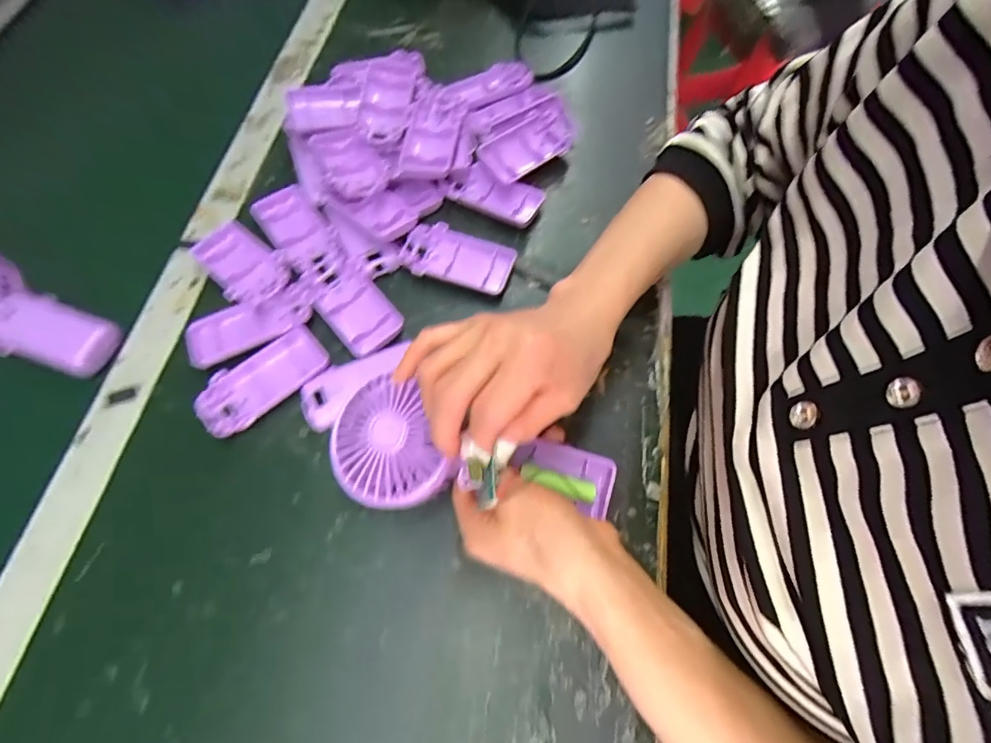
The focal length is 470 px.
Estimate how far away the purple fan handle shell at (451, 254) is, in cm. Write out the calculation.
Edges: (405, 239), (509, 277)
Real size ≈ 9.5 cm
Size in pixels = √((509 - 405)² + (277 - 239)²) = 111 px
Depth = focal length × real size / size in pixels = 470 × 9.5 / 111 = 40.2 cm
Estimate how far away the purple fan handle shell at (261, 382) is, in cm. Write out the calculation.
Edges: (201, 423), (314, 336)
Real size ≈ 10.9 cm
Size in pixels = √((314 - 201)² + (423 - 336)²) = 143 px
Depth = focal length × real size / size in pixels = 470 × 10.9 / 143 = 35.8 cm
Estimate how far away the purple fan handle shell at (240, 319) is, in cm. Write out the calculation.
Edges: (186, 350), (310, 299)
Real size ≈ 10.8 cm
Size in pixels = √((310 - 186)² + (350 - 299)²) = 134 px
Depth = focal length × real size / size in pixels = 470 × 10.8 / 134 = 37.9 cm
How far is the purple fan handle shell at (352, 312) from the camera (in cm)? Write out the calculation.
Edges: (332, 281), (386, 346)
Real size ≈ 7.0 cm
Size in pixels = √((386 - 332)² + (346 - 281)²) = 85 px
Depth = focal length × real size / size in pixels = 470 × 7.0 / 85 = 38.7 cm
